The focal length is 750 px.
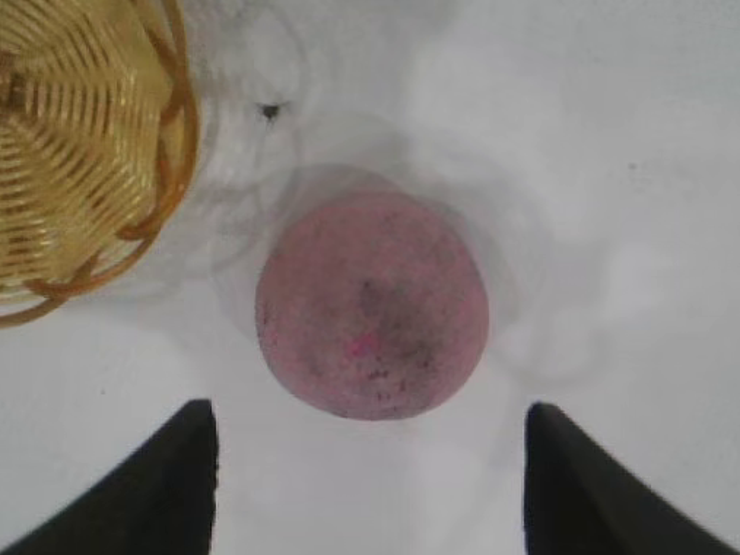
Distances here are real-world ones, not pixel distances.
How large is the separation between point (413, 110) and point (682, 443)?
0.466 ft

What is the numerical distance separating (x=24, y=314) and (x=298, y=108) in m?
0.095

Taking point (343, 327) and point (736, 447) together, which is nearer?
point (343, 327)

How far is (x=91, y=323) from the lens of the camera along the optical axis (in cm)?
22.5

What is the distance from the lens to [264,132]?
0.213 metres

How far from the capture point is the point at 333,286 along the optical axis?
18.3cm

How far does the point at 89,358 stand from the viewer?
22.8cm

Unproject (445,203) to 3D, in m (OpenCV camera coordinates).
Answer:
(0.023, -0.022, 0.222)

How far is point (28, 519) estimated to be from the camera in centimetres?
24.2

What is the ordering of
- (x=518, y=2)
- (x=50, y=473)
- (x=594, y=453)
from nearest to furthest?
(x=594, y=453) < (x=518, y=2) < (x=50, y=473)

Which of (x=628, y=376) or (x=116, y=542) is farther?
(x=628, y=376)

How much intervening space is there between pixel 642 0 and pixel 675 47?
17mm

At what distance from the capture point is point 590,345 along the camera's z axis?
0.781 feet

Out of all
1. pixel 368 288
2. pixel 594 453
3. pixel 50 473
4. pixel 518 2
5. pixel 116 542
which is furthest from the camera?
pixel 50 473

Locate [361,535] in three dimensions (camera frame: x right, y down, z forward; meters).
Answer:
(-0.003, 0.086, 0.252)

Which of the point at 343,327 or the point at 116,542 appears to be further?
the point at 343,327

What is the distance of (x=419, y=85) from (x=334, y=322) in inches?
2.95

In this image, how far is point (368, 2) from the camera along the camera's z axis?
0.673 ft

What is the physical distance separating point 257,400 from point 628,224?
0.127 meters

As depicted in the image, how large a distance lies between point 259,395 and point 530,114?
118 mm

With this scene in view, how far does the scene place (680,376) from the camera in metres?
0.243

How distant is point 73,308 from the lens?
0.225 m

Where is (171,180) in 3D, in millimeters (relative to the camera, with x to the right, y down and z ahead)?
(-47, -23, 179)
